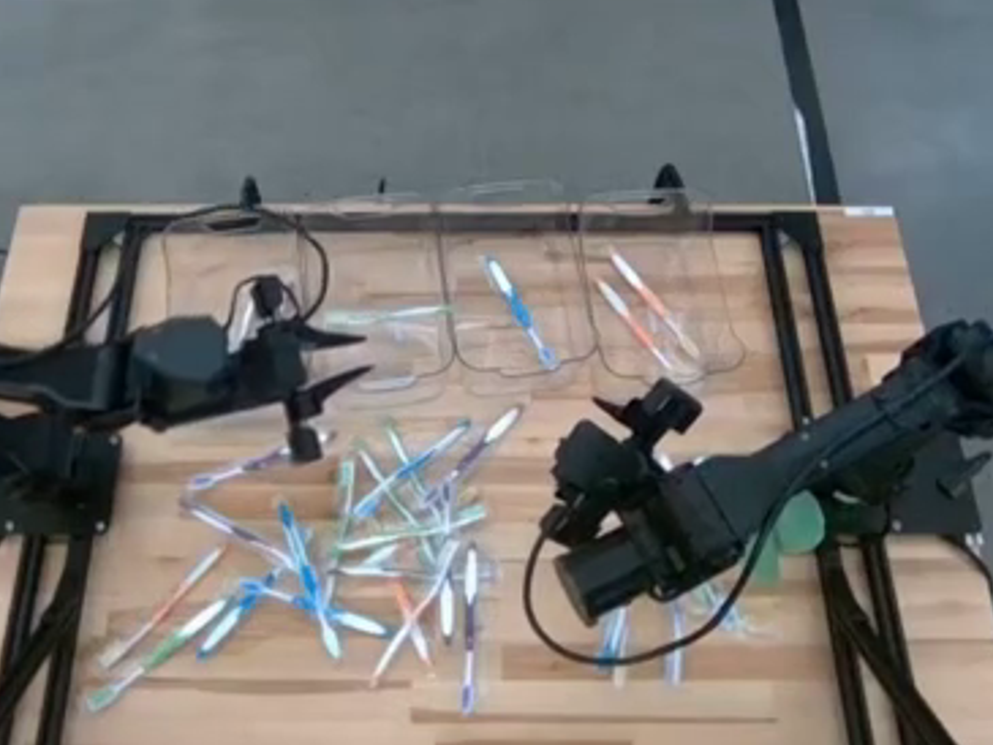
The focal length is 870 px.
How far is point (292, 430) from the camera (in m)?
0.81
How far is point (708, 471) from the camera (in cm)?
63.9
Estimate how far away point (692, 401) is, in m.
0.77
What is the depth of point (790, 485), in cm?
62.6
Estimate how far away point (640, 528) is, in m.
0.68
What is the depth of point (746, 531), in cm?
61.9
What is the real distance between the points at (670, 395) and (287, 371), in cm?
33.6
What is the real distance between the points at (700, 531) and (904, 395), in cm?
17.6
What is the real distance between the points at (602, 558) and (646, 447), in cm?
14.4
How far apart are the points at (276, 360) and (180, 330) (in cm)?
8.4
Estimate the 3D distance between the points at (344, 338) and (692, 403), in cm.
33.4
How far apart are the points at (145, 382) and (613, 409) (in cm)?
42.6
